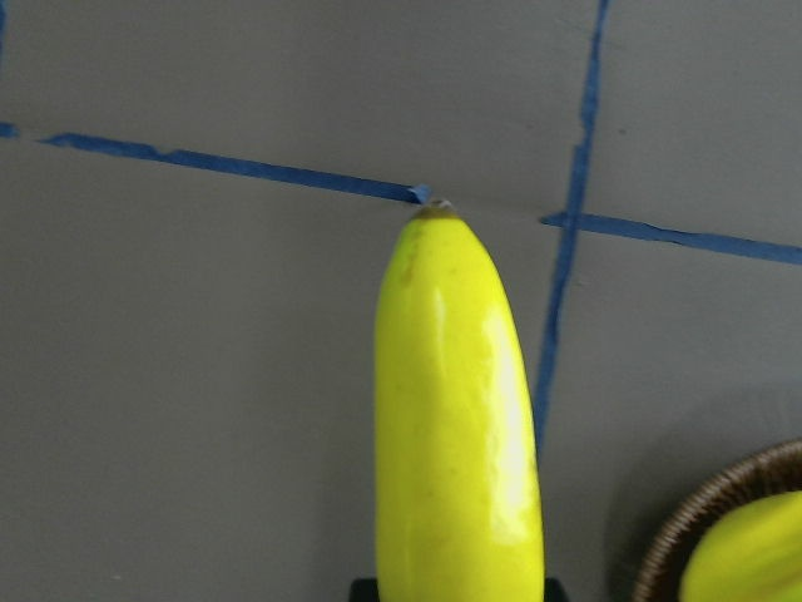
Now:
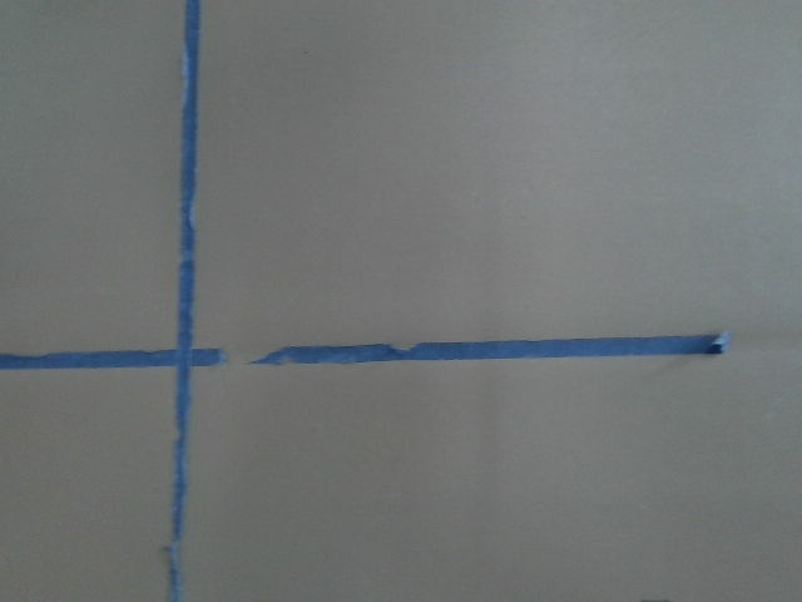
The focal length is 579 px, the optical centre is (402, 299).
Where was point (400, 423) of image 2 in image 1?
[148, 213]
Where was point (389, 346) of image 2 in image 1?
[151, 147]
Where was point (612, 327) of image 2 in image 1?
[336, 165]
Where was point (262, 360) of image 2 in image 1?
[46, 140]
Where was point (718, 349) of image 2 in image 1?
[416, 198]
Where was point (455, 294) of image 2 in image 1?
[215, 112]
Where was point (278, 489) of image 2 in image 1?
[41, 250]
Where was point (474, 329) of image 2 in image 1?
[224, 145]
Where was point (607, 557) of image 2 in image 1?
[289, 350]
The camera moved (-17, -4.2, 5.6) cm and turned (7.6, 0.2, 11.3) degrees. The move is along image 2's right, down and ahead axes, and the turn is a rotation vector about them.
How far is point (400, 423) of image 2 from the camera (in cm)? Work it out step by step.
Same point in image 1: (148, 213)
Lens distortion: small
With the camera's turn undone = (148, 213) rotated by (-7.6, -0.2, -11.3) degrees = (143, 341)
Parallax in x = 143 - 400 = -257 px
Pixels from centre = 143 - 402 = -259 px
Depth = (focal length × move right - pixels from centre × move ahead) / parallax = (579 × (-17) - (-259) × 5.6) / (-257) = (-9843 - (-1450.4)) / (-257) = -8392.6 / (-257) = 32.7 cm
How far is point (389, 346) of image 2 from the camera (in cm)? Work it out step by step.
Same point in image 1: (151, 147)
Lens distortion: small
With the camera's turn undone = (151, 147) rotated by (-7.6, -0.2, -11.3) degrees = (137, 277)
Parallax in x = 137 - 389 = -252 px
Pixels from centre = 137 - 402 = -265 px
Depth = (focal length × move right - pixels from centre × move ahead) / parallax = (579 × (-17) - (-265) × 5.6) / (-252) = (-9843 - (-1484)) / (-252) = -8359 / (-252) = 33.2 cm
